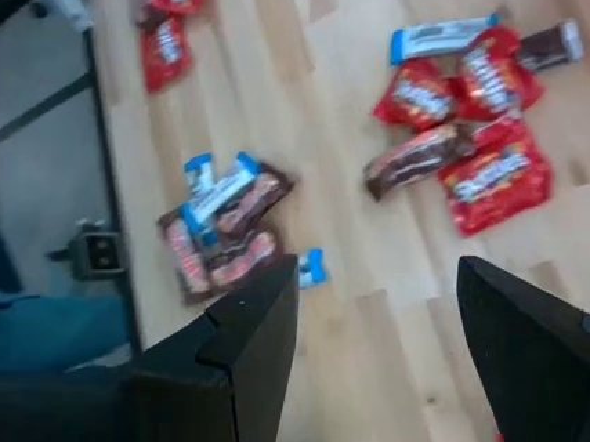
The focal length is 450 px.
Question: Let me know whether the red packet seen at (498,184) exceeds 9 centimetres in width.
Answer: No

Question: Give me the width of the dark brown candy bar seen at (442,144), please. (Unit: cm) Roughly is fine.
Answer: ~3 centimetres

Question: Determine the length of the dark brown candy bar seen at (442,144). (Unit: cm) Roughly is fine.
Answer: ~9 centimetres

